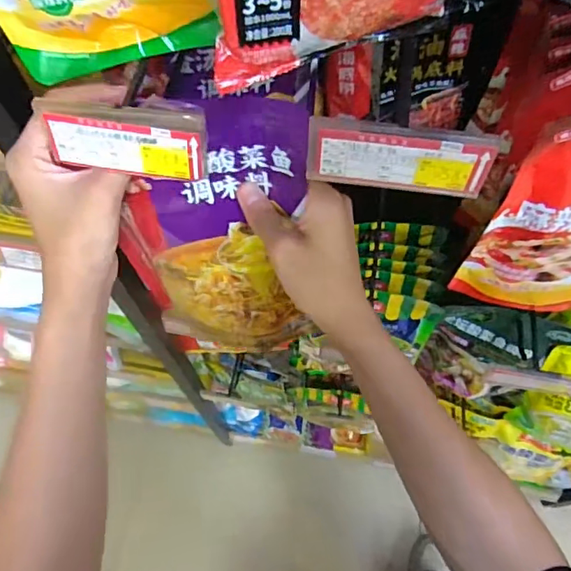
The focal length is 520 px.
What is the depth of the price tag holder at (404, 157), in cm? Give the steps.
Edges: (309, 145), (492, 167)
Actual size: about 10.4 cm
Size in pixels = sqrt((492 - 309)^2 + (167 - 145)^2) = 184 px
Depth = focal length * actual size / size in pixels = 520 * 10.4 / 184 = 29.4 cm
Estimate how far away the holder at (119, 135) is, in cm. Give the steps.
Edges: (48, 138), (206, 141)
Actual size: about 9.5 cm
Size in pixels = sqrt((206 - 48)^2 + (141 - 138)^2) = 158 px
Depth = focal length * actual size / size in pixels = 520 * 9.5 / 158 = 31.3 cm
